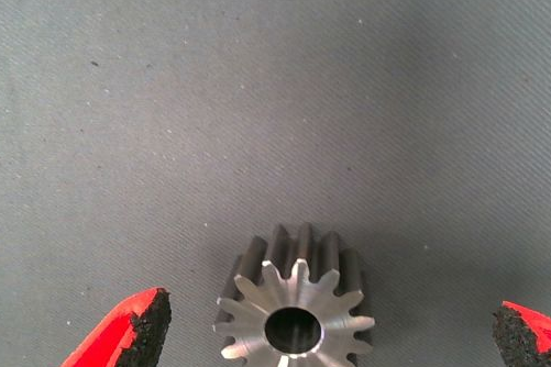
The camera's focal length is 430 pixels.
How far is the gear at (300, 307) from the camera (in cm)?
10.8
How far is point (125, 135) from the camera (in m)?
0.12
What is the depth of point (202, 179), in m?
0.12
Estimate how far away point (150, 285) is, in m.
0.13
